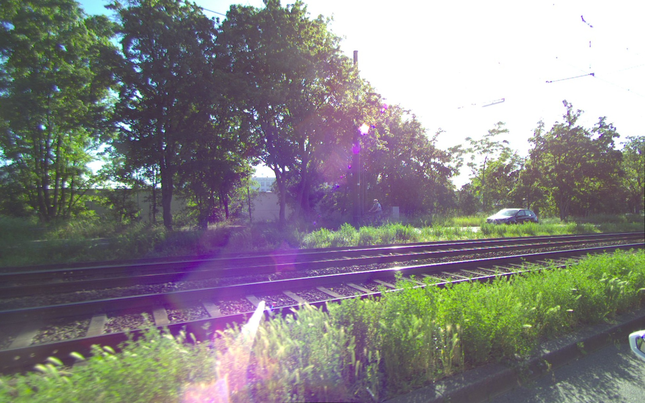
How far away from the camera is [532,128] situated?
31093 mm

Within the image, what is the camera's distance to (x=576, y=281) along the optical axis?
411 centimetres

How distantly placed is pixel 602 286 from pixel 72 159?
28.7 metres

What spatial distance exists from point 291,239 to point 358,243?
2392 millimetres

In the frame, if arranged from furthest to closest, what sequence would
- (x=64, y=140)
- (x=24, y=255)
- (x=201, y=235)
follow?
1. (x=64, y=140)
2. (x=201, y=235)
3. (x=24, y=255)

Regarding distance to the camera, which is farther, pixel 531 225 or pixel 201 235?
pixel 531 225

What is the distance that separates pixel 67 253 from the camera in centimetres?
767

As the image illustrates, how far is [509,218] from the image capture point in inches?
823

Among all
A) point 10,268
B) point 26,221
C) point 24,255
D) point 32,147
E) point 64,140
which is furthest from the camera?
point 64,140

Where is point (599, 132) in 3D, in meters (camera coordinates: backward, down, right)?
(-30.70, -6.34, 25.49)

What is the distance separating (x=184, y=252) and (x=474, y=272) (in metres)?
7.09

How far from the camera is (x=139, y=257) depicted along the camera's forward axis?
8.13 meters

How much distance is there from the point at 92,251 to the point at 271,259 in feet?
14.0

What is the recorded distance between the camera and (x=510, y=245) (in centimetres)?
1210

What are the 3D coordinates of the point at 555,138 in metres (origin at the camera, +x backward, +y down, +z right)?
(-28.66, -5.41, 20.02)

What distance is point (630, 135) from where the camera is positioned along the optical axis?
5421cm

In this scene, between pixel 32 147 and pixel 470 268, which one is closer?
pixel 470 268

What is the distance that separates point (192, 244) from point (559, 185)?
35367 mm

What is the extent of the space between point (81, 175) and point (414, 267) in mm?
24799

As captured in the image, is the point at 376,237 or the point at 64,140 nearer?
the point at 376,237

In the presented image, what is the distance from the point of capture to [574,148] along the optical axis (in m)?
32.4

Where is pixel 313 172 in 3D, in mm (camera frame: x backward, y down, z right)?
(-23950, -2190, -837)

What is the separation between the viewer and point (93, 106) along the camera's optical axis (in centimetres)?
1382
